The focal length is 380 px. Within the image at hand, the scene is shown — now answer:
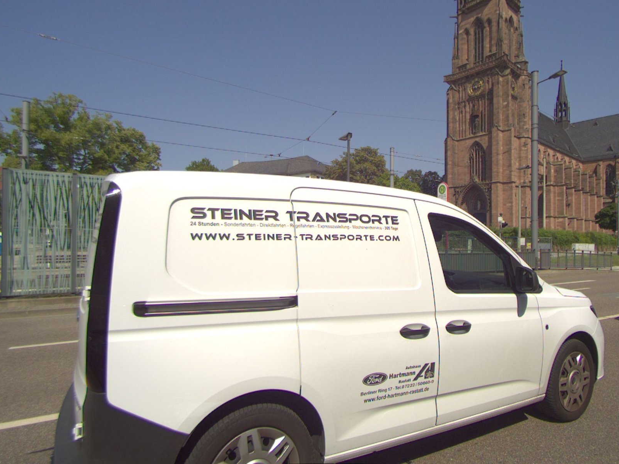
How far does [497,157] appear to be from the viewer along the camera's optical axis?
2592 inches

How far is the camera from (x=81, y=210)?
1.64 metres

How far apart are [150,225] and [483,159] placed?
75.6 meters

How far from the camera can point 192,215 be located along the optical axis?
6.01 ft

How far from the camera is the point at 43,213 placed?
8.70 metres

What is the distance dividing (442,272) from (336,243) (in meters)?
0.86

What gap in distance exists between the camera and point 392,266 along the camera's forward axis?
2.27 meters

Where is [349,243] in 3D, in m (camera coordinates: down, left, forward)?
(0.06, -0.23, 2.18)

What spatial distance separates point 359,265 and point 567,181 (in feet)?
281

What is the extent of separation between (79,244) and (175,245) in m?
0.36

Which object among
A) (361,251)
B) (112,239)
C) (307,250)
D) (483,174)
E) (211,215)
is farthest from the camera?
(483,174)

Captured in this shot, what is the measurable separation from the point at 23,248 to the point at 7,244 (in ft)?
1.03

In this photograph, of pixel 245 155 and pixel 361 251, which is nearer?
pixel 245 155

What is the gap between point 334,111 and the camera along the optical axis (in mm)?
2102

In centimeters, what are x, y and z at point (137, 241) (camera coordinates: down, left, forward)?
(4, 74, 170)

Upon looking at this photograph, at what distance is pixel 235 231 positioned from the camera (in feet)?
6.33

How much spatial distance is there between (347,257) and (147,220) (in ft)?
3.41

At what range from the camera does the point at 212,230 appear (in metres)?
1.83

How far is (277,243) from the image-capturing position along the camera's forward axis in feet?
6.58

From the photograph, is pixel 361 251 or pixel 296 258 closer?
pixel 296 258

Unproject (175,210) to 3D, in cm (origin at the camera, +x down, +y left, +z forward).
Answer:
(-10, 61, 179)

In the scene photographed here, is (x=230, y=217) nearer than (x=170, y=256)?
No

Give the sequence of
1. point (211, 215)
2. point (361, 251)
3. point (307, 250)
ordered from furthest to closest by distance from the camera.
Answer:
point (361, 251) > point (307, 250) > point (211, 215)
